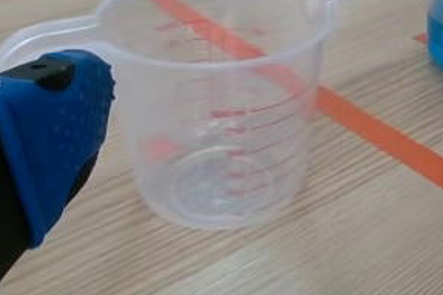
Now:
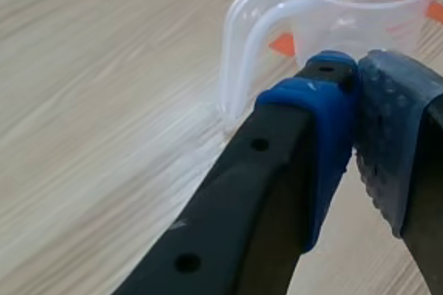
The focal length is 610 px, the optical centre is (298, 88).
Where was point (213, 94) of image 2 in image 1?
hidden
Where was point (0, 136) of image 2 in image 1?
out of view
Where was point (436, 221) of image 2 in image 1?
on the gripper
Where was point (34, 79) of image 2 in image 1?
out of view
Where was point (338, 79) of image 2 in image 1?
on the gripper
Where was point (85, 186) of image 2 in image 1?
out of view
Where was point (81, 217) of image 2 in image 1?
out of view
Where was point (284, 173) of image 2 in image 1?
on the gripper
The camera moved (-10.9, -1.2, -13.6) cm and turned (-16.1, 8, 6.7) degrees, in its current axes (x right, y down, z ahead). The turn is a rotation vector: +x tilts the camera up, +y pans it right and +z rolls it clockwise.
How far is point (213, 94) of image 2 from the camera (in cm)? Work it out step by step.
In image 1: hidden, so can't triangulate
Estimated depth ≈ 39.2 cm
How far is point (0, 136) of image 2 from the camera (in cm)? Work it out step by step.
In image 1: out of view, so can't triangulate
Estimated depth ≈ 36.3 cm
